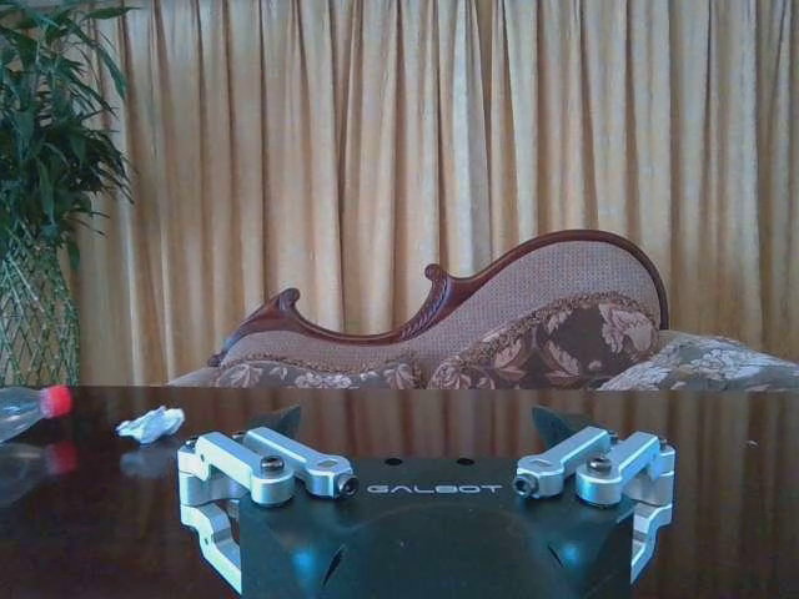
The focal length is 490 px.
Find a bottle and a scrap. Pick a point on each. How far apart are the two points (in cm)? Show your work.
Bottle: pixel (25, 407), depth ≈ 49.7 cm
Scrap: pixel (151, 426), depth ≈ 47.9 cm
Difference across the image ≈ 14.0 cm
Depth difference = 49.7 − 47.9 = 1.8 cm
Total distance = √(difference across the image² + depth difference²) = √(14.0² + 1.8²) = 14.1 cm
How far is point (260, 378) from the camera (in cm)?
161.8
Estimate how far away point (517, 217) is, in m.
2.301
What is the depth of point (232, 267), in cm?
249.6
